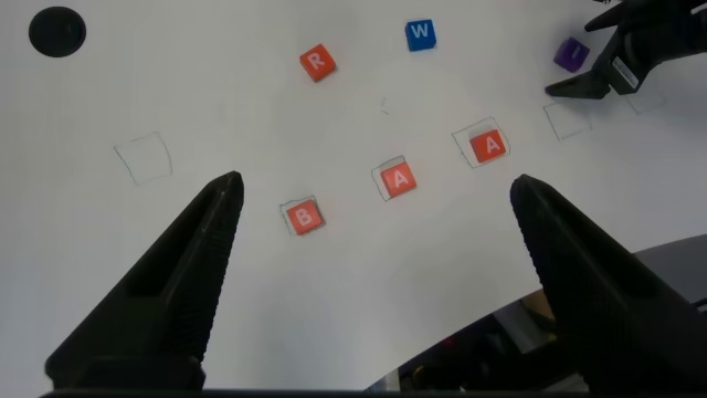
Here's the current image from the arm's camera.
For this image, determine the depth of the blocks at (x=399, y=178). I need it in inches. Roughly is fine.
16 in.

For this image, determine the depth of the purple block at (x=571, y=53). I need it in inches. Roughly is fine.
17 in.

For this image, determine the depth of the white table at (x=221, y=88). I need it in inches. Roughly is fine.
16 in.

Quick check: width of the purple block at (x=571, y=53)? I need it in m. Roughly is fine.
0.03 m.

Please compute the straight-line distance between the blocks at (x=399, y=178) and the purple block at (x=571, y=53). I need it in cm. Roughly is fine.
27 cm.

